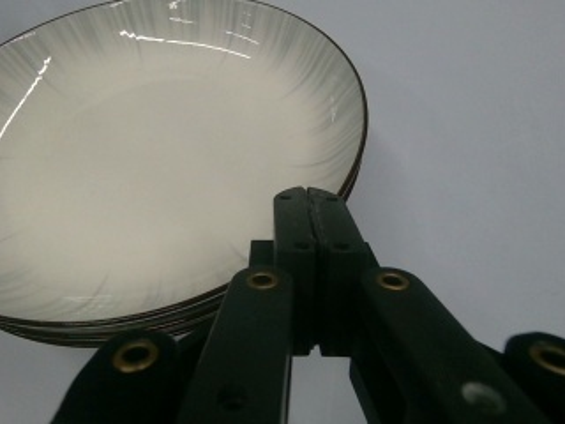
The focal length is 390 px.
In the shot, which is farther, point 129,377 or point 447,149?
point 447,149

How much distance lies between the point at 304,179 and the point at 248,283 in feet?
0.35

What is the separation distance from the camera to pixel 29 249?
0.16m

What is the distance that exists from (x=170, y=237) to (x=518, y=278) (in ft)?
0.48

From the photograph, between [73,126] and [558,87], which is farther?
[558,87]

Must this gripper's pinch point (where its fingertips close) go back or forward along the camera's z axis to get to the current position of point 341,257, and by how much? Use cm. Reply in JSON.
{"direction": "back", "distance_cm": 3.6}

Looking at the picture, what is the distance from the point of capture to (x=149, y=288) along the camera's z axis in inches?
5.85

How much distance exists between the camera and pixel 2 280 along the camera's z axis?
0.462ft

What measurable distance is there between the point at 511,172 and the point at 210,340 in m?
0.19

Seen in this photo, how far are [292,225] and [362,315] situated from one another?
2.9 cm

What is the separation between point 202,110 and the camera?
205 millimetres

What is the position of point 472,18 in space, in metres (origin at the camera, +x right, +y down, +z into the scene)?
(0.136, -0.139, 0.277)

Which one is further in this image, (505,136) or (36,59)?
(505,136)

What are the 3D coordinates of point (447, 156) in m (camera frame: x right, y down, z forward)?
(0.086, -0.029, 0.200)

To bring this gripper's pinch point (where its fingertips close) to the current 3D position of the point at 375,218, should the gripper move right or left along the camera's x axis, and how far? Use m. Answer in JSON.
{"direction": "right", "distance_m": 0.036}

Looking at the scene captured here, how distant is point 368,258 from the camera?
7.8 cm

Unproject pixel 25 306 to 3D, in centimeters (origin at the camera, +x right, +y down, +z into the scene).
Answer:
(-9.3, 3.4, 13.6)

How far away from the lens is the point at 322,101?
18.3 centimetres

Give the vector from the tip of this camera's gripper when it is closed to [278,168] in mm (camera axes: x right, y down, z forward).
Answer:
(-9, -27, 67)

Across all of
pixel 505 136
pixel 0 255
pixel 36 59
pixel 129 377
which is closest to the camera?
pixel 129 377

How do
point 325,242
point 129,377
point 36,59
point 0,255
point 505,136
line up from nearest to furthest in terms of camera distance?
point 129,377 → point 325,242 → point 0,255 → point 36,59 → point 505,136

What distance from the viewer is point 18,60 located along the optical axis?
181mm

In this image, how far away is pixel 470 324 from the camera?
150 mm

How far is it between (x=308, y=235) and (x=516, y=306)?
115mm

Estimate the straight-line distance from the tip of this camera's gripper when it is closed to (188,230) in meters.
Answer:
0.07

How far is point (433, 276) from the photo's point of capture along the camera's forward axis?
16.1cm

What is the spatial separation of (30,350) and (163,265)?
57 millimetres
